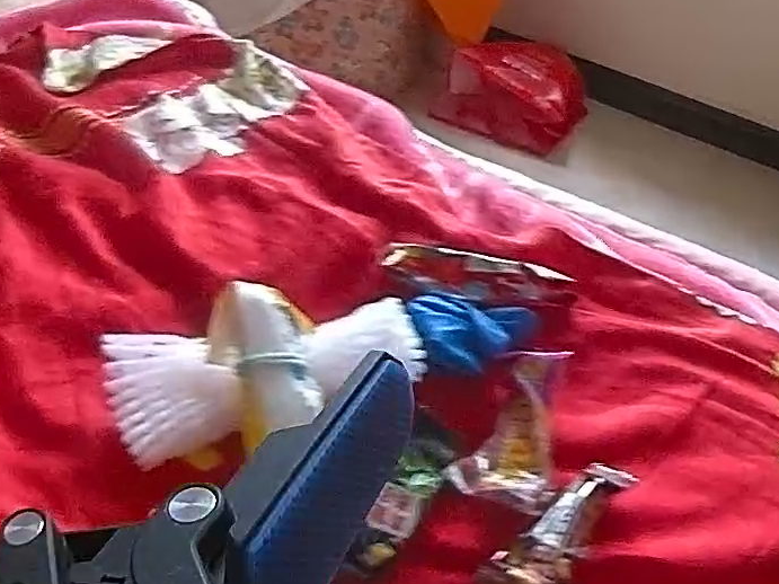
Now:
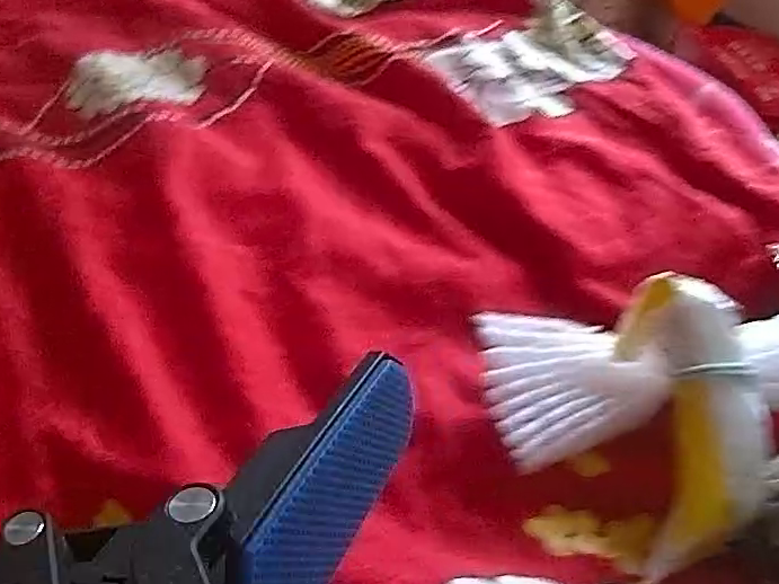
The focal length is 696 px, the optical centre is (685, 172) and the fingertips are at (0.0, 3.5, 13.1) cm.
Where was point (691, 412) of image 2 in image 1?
[245, 401]
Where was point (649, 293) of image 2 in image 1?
[225, 299]
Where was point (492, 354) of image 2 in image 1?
[111, 367]
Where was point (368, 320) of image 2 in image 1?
[45, 354]
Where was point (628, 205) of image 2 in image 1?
[267, 227]
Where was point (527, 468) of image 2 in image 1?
[146, 464]
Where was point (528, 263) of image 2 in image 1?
[174, 290]
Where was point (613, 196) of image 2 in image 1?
[256, 221]
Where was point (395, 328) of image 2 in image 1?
[64, 358]
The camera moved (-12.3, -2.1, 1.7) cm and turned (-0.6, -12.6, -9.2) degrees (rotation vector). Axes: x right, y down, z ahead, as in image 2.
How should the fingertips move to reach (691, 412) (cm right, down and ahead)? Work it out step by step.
In image 1: (245, 401)
Lens distortion: too large to triangulate
Depth ≈ 22.0 cm
Right of the camera ≈ 0.2 cm
Down from the camera ≈ 7.9 cm
From the fingertips = (right, down, depth) − fingertips = (0.2, 7.9, 22.0) − (0.0, 3.5, 13.1) = (0.2, 4.4, 8.9) cm
Is that point where the fingertips would close? no
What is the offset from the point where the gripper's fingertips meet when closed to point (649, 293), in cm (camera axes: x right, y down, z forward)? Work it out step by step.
In image 1: (225, 299)
Lens distortion: too large to triangulate
Depth ≈ 24.9 cm
Right of the camera = (x − centre x) × depth / focal length = (649 − 685) × 24.9 / 696 = -1.3 cm
Down from the camera = (y − centre y) × depth / focal length = (293 − 172) × 24.9 / 696 = 4.3 cm
From the fingertips = (right, down, depth) − fingertips = (-1.3, 4.3, 24.9) − (0.0, 3.5, 13.1) = (-1.3, 0.8, 11.8) cm
Is that point where the fingertips would close? no
